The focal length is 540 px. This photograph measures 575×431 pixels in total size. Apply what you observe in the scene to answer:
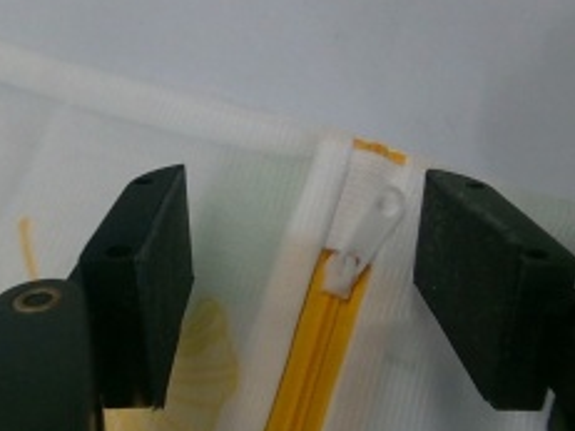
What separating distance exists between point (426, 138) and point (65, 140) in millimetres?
89

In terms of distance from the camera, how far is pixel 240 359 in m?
0.111

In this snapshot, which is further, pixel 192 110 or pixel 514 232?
pixel 192 110

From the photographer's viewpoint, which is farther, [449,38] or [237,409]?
[449,38]

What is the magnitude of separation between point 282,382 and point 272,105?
6.8 cm

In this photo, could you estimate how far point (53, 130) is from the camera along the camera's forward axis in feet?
0.422

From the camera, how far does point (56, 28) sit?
142 millimetres

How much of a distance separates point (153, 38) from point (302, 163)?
5.5 cm

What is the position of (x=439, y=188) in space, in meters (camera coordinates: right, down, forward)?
(0.027, -0.005, 0.097)

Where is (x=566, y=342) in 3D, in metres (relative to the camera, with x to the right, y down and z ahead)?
(0.038, 0.018, 0.075)

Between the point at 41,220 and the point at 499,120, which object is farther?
the point at 499,120

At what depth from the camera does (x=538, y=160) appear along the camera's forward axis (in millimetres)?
137

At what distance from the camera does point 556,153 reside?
139mm

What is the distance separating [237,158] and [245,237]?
0.021 metres

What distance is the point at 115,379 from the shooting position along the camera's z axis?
78 millimetres

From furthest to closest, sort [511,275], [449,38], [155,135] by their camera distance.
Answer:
[449,38]
[155,135]
[511,275]

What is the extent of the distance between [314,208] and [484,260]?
0.047m

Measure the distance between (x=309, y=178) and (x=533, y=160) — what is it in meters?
0.058

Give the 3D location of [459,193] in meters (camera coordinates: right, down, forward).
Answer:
(0.029, -0.004, 0.092)

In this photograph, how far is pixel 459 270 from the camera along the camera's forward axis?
0.297 feet

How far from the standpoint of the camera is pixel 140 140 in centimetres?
13.0

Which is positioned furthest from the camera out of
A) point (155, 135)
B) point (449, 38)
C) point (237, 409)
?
point (449, 38)

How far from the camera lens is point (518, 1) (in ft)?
0.521
